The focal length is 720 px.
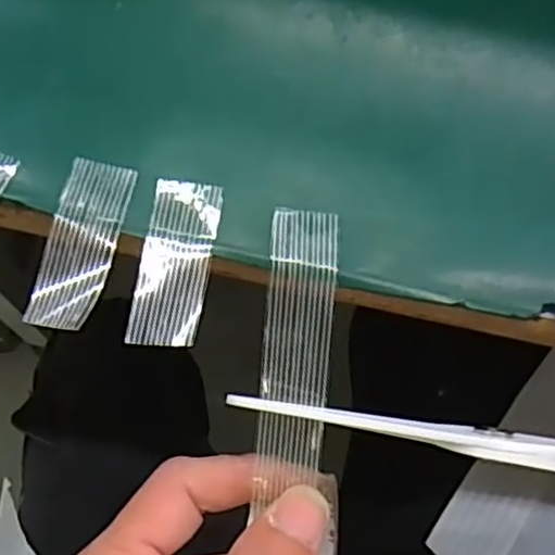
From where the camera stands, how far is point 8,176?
0.703 ft

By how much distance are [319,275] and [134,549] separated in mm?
99

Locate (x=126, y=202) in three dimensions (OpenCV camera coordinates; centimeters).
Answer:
(-4.6, -2.3, 21.7)

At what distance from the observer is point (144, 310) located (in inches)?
8.20

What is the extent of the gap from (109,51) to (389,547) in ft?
0.914

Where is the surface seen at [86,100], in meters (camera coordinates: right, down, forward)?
(-0.062, -0.056, 0.232)

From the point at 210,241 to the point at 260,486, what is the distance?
0.250 ft

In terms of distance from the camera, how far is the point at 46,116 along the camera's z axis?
0.746ft

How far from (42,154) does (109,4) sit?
2.25 inches

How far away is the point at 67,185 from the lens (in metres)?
0.217

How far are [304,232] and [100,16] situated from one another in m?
0.099

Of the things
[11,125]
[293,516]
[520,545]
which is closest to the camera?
[293,516]

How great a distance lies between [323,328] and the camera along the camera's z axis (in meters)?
0.218

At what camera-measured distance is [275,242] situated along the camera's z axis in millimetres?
220

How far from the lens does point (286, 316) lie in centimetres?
21.9

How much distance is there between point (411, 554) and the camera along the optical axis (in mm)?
366

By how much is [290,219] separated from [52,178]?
0.073 meters

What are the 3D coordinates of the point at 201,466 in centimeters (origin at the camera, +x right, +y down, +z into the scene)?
(-2.4, 5.9, 21.8)

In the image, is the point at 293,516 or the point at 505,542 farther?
the point at 505,542

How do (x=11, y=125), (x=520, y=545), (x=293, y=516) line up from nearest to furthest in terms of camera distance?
(x=293, y=516)
(x=11, y=125)
(x=520, y=545)

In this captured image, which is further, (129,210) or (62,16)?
(62,16)

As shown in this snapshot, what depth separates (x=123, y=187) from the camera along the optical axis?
21.9 cm

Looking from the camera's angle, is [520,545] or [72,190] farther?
[520,545]
